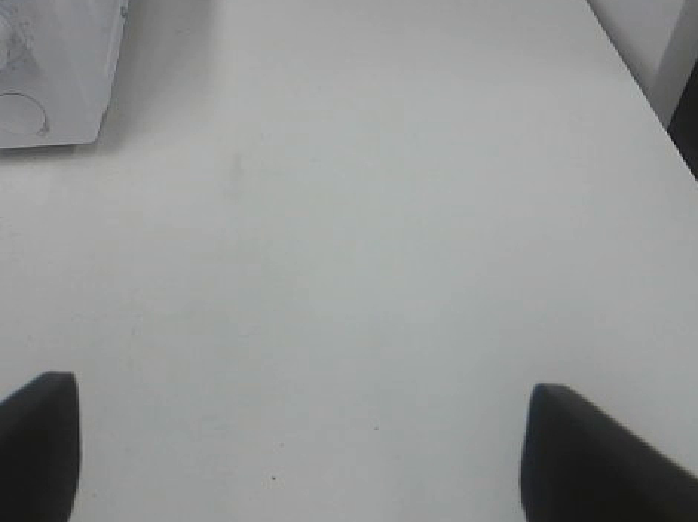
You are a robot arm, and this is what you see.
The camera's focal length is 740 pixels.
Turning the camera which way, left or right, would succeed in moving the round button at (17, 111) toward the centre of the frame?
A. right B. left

B

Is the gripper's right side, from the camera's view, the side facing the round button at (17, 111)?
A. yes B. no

B

